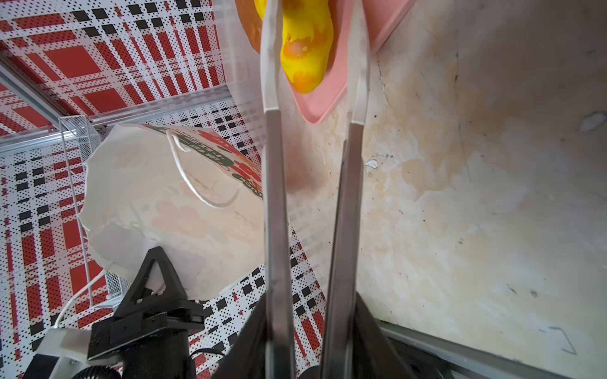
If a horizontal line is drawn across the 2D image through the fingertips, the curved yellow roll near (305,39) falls above it.
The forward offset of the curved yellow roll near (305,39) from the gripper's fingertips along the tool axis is 12 cm.
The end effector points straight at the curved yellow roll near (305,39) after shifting 0 cm to the right and 11 cm up.
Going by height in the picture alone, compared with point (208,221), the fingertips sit lower.
